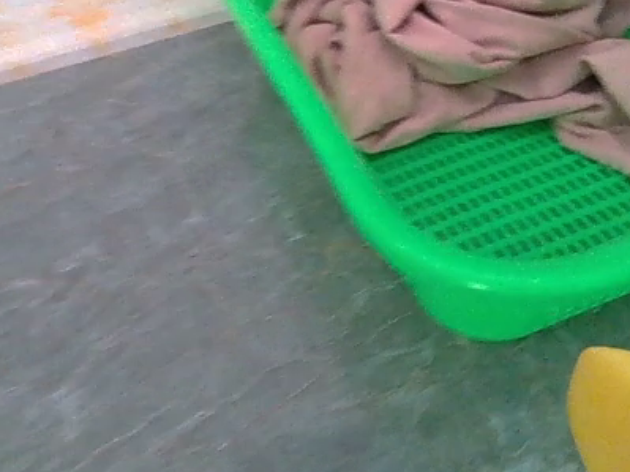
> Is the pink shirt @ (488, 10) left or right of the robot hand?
right
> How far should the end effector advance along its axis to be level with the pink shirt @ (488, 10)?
around 27.3 centimeters
